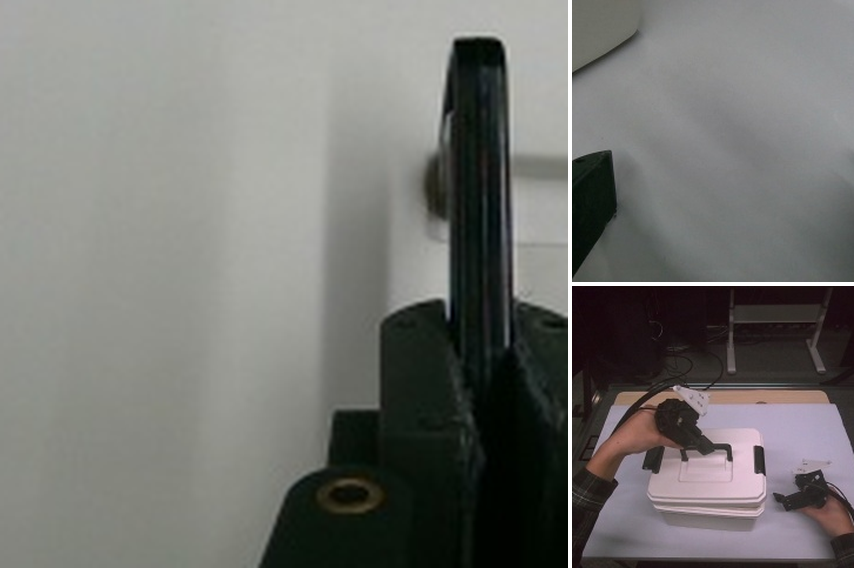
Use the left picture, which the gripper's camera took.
The 3D distance between the spot at pixel <145, 366> and the black handle near <477, 182> comes to ten centimetres.
The 3D distance between the spot at pixel <400, 160> and the spot at pixel <23, 470> comes to eleven centimetres.
The 3D distance between the spot at pixel <160, 377> and the spot at pixel <83, 492> comes to three centimetres.
The 3D distance between the spot at pixel <425, 389> and the spot at pixel <415, 437> comes to one centimetre.
The distance between the lens and the black handle near <477, 182> is ten centimetres.
From the look of it, the spot at pixel <425, 389> is eight centimetres from the camera.
